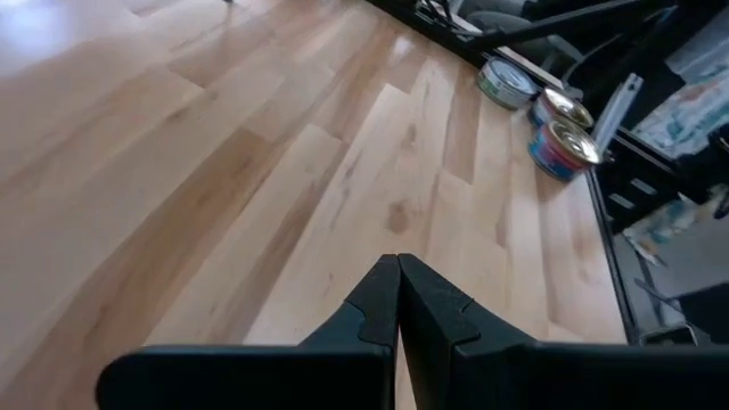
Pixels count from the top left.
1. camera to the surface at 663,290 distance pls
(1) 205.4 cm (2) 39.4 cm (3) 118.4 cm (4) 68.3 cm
(1)
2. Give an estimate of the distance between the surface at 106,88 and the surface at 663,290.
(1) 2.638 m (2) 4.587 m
(1)
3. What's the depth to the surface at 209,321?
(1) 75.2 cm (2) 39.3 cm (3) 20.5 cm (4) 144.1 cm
(3)
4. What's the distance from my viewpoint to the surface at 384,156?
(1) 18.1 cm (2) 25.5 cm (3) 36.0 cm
(3)
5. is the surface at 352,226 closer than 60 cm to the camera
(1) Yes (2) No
(1)
